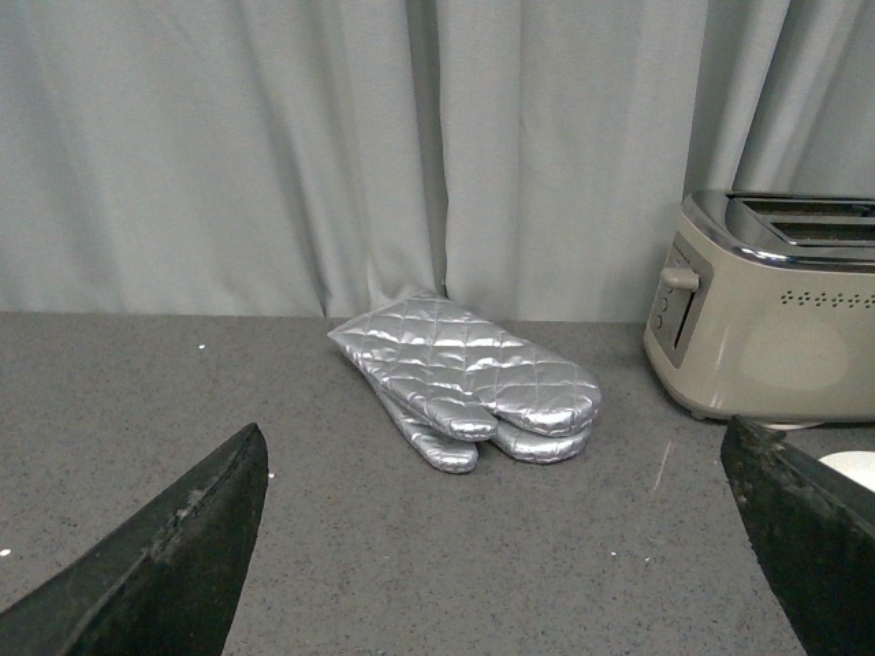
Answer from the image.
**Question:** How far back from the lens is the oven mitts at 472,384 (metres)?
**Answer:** 0.528 m.

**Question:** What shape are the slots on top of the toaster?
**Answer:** The slots are long and rectangular.

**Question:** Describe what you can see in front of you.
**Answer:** Silver quilted oven mitts lie on a speckled grey surface in front of a pale curtain, with a cream and chrome toaster on the right and part of a white object near the right edge.

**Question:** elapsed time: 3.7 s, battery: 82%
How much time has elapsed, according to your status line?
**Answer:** 3.7 seconds

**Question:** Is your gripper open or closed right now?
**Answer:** My gripper is open.

